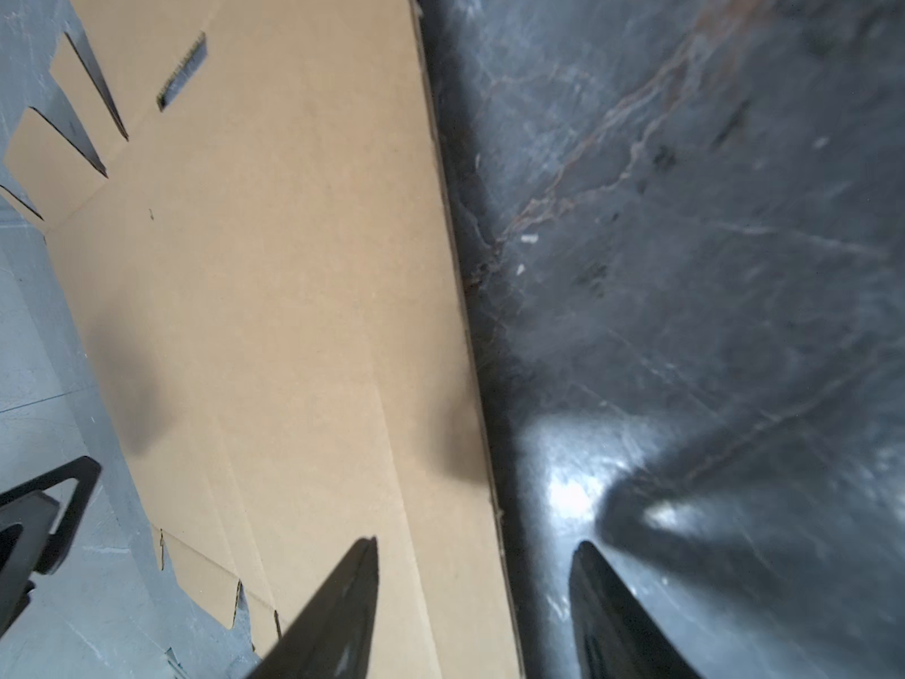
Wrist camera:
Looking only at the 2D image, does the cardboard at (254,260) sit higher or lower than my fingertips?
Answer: Higher
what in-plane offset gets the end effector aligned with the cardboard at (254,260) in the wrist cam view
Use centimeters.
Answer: left 8.3, then up 4.7
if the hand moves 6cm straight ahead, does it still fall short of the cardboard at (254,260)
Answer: Yes
